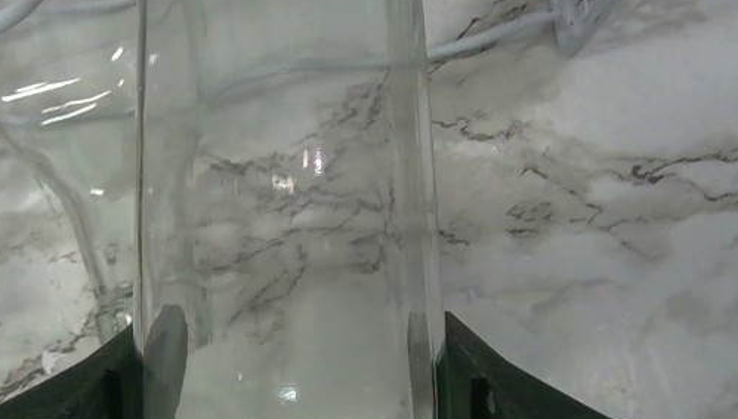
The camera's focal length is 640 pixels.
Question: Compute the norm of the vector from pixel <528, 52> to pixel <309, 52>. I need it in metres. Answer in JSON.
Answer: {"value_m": 0.072}

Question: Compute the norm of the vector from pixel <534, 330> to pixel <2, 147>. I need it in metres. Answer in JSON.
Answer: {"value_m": 0.200}

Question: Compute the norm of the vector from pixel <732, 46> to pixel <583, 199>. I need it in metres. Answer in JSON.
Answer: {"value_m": 0.063}

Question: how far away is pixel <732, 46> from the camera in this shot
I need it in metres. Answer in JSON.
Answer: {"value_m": 0.205}

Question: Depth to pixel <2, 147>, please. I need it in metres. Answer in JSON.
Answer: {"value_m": 0.230}

